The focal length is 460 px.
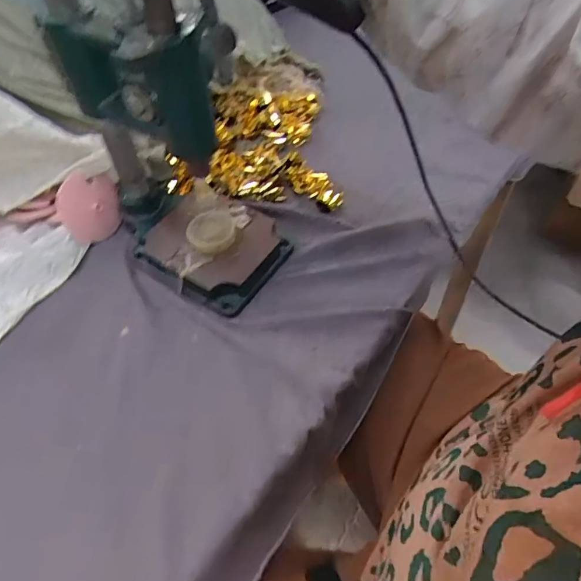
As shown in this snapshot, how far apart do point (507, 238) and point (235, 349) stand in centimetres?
100.3

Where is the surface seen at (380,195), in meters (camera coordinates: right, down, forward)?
(0.110, -0.116, 0.570)

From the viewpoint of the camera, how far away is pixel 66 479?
0.421m

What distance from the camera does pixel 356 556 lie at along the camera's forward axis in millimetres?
511

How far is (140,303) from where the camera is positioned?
1.590 feet

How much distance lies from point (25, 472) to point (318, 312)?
306 mm

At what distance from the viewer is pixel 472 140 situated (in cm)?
59.3

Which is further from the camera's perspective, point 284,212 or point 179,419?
point 284,212

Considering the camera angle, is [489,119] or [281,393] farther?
[281,393]

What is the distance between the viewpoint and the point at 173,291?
0.486 meters

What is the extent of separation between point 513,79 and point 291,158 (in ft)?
1.060

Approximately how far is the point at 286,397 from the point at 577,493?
0.248 metres

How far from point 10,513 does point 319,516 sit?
65.4 centimetres

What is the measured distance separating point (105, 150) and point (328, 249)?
26.3cm

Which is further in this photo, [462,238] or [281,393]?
[462,238]

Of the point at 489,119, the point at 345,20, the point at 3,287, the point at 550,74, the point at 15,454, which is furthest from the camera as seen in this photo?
the point at 3,287

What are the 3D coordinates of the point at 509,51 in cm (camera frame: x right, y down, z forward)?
(12.8, -14.0, 27.5)

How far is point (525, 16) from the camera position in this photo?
0.263 metres

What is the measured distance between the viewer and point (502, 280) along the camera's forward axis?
4.129ft

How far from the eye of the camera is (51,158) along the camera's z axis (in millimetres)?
511

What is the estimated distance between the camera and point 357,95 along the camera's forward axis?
2.084ft

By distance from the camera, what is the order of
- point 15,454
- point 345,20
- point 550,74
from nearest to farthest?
1. point 550,74
2. point 345,20
3. point 15,454

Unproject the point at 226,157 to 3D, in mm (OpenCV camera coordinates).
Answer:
(-83, -172, 601)
